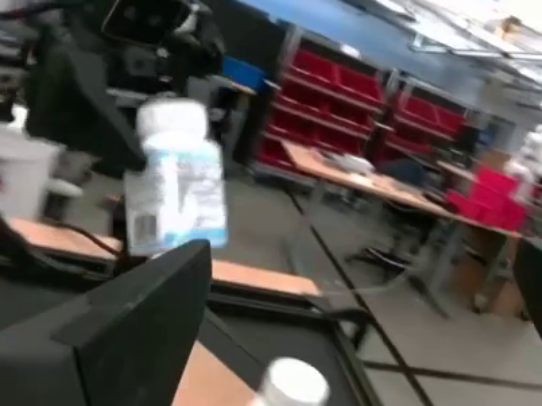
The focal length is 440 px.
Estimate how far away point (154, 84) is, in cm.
30.3
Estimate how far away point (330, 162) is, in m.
2.992
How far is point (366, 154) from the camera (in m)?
4.971
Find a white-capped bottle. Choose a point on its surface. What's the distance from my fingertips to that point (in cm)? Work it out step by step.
Where the fingertips would meet: at (362, 253), depth ≈ 10.9 cm
White-capped bottle: at (289, 399), depth ≈ 26.7 cm
Ahead = object depth − fingertip depth = 26.7 − 10.9 = 15.8 cm
Right of the fingertips ≈ -3.0 cm
Down from the fingertips ≈ 11.8 cm
Distance = √(ahead² + right² + down²) = √(15.8² + (-3.0)² + 11.8²) = 19.9 cm
